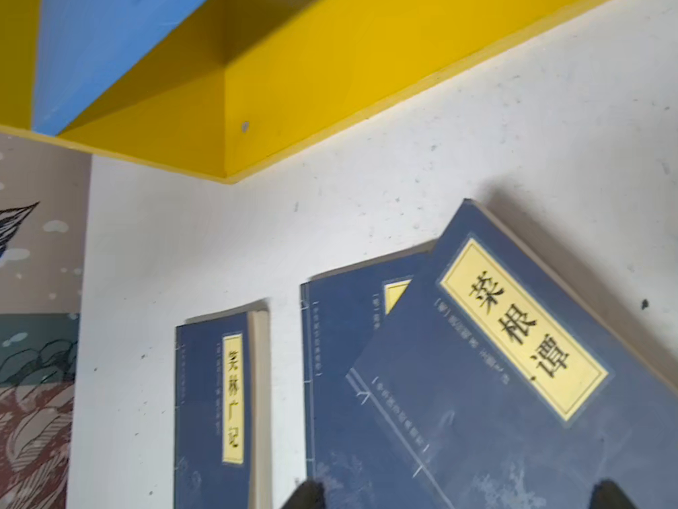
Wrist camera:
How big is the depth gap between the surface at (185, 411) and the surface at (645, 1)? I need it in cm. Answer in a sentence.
It's 26.2 centimeters deeper.
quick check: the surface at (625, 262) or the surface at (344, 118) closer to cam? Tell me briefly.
the surface at (625, 262)
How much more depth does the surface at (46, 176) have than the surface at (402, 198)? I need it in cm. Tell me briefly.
Looks like 45.5 centimeters.
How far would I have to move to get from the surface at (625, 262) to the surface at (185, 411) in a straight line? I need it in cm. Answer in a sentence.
My estimate is 39.3 centimeters.
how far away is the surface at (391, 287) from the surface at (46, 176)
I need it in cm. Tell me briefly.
Best guess: 64.4 centimeters.
